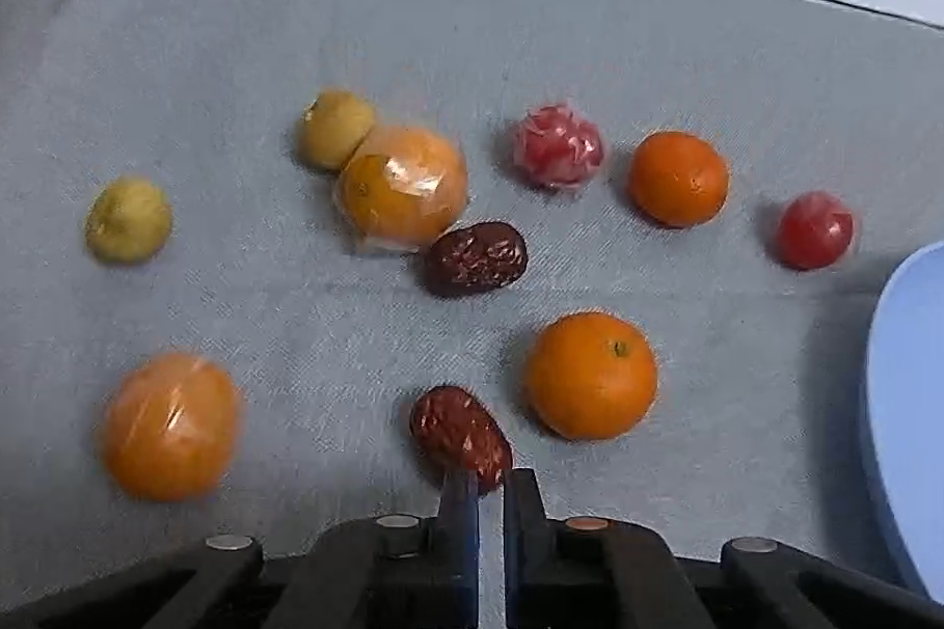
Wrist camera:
**If the picture were mirrored top-to-bottom, would the orange at x=592, y=375 then sit nearer the top edge than the wrapped red fruit at x=559, y=146?**
yes

**If this photo were flipped upside down, would the orange at x=592, y=375 appear below the wrapped red fruit at x=559, y=146?**
no

